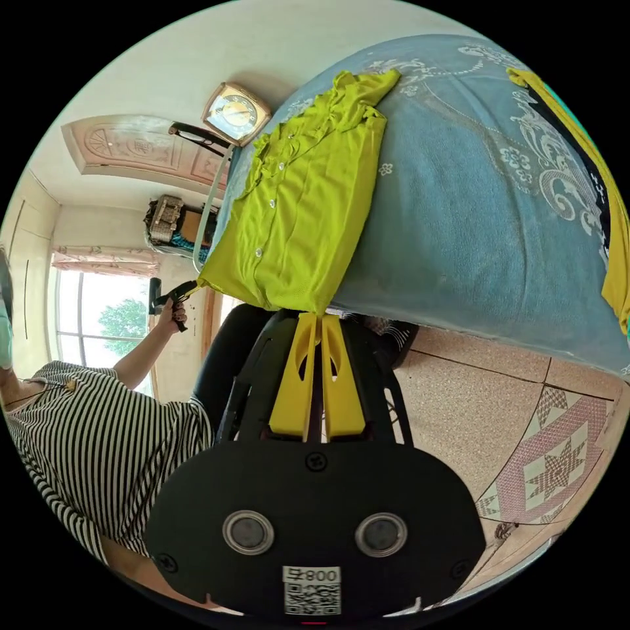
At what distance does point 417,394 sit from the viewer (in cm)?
56.2

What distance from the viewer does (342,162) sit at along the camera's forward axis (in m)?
0.22

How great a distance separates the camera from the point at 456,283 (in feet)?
0.41

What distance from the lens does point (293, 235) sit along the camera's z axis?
0.28m

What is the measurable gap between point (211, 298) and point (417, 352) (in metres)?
2.79

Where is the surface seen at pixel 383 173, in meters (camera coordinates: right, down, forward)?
(0.081, -0.176, 0.175)

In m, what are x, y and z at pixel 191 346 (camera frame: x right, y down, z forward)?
(-1.923, 0.434, 2.424)

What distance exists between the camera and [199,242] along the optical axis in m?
0.75

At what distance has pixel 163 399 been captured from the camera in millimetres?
2129

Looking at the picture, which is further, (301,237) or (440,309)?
(301,237)

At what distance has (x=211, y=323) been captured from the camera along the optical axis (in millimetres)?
2598

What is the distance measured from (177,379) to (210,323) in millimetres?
1073

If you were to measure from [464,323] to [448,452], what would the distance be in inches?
24.76

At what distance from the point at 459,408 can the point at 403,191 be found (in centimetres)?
63.5

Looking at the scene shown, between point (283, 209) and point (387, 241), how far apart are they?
24.4 cm

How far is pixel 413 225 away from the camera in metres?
0.15

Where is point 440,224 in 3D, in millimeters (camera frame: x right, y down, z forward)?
(110, -84, 130)

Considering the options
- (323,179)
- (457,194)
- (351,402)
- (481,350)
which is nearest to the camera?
(351,402)

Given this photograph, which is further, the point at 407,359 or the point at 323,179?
the point at 407,359

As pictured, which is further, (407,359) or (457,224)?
(407,359)

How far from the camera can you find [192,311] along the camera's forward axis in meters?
2.35

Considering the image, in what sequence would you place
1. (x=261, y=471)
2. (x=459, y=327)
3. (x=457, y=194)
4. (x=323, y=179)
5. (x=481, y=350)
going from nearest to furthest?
(x=261, y=471) < (x=457, y=194) < (x=459, y=327) < (x=323, y=179) < (x=481, y=350)

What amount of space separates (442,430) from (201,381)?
0.75 metres
